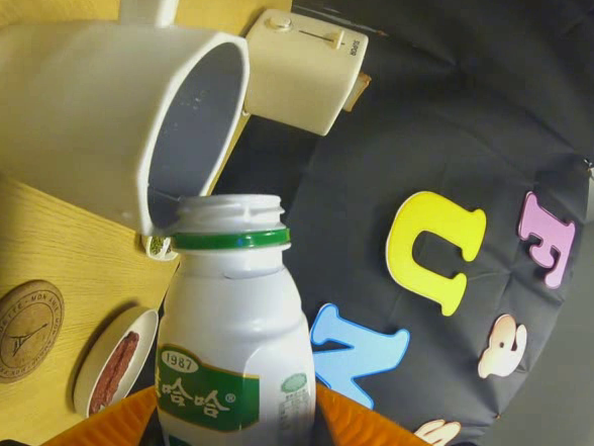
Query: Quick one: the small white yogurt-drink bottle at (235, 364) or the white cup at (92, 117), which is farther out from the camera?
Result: small white yogurt-drink bottle
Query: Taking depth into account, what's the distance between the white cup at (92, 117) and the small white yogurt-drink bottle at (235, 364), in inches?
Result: 3.1
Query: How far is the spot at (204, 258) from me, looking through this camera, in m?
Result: 0.089
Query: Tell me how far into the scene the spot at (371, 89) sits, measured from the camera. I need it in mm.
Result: 773
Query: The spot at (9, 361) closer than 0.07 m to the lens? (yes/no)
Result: no
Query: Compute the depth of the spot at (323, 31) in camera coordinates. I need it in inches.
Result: 14.2
